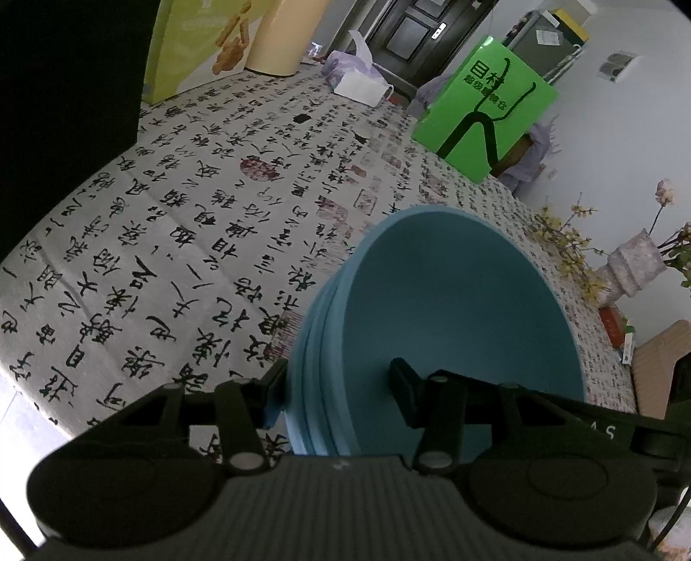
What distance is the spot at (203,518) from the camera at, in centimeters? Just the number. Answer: 4.1
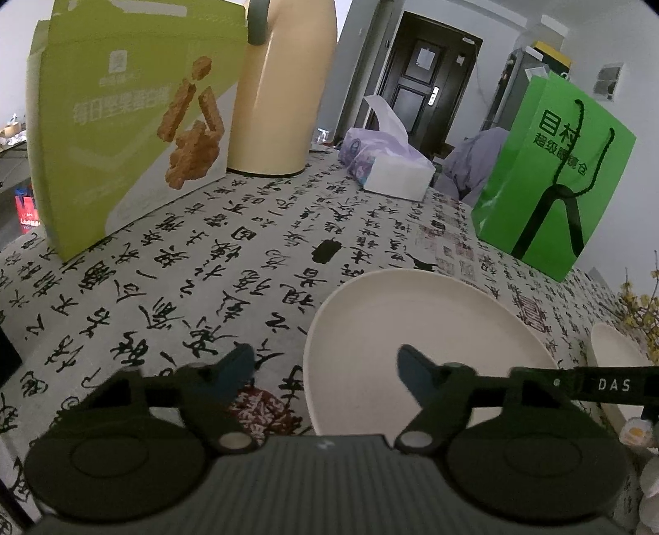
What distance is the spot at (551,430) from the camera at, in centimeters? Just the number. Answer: 5.0
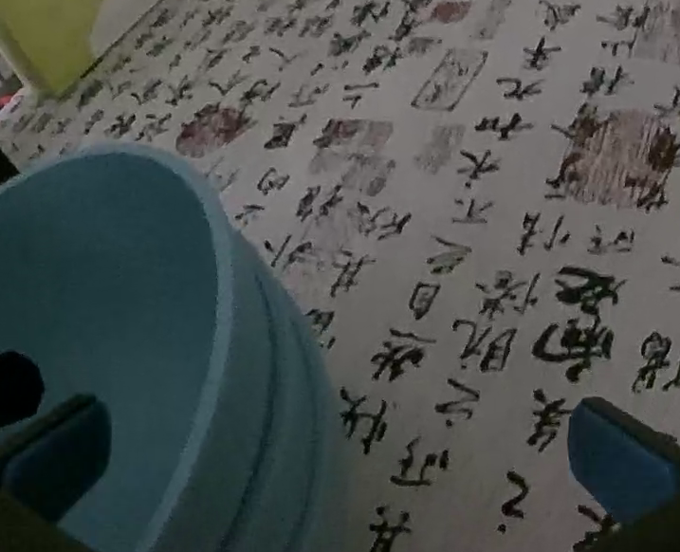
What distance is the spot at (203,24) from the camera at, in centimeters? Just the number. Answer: 47.1
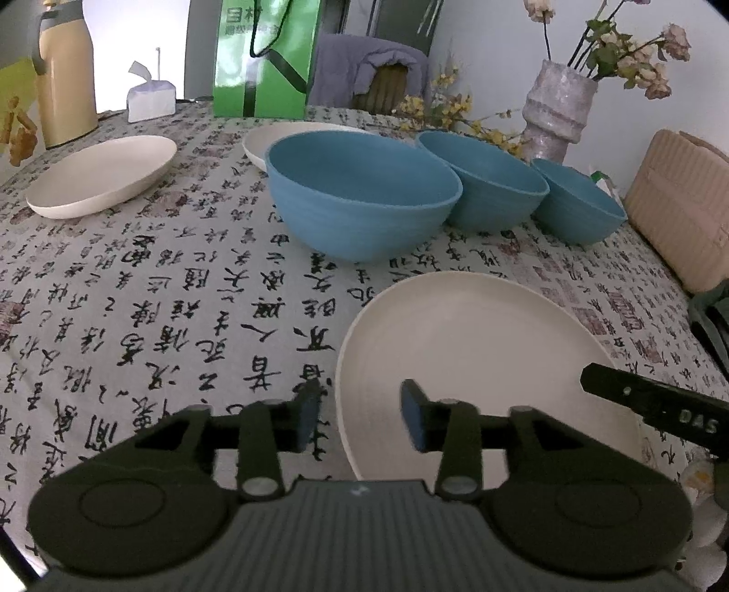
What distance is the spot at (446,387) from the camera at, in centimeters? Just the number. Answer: 19.8
